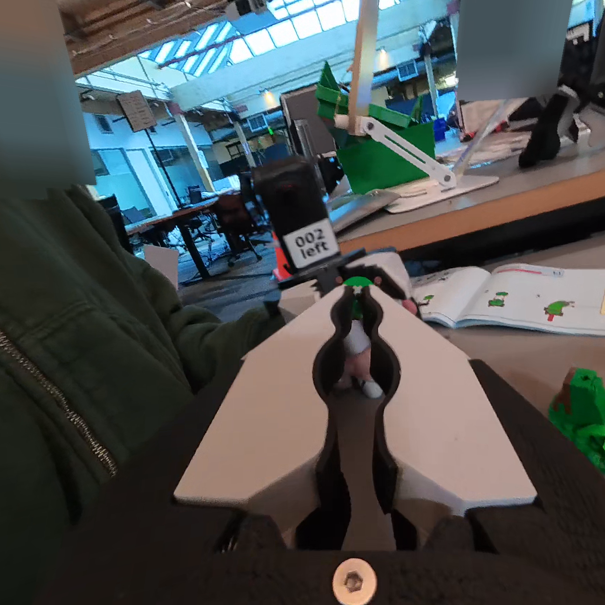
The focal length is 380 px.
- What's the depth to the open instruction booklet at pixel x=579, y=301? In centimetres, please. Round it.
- Around 30 cm
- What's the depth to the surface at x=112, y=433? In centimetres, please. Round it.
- Around 23 cm
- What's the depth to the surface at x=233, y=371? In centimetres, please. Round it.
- Around 10 cm
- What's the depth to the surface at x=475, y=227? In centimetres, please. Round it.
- Around 44 cm
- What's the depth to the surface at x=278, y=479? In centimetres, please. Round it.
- Around 7 cm
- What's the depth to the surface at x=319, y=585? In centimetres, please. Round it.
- Around 5 cm
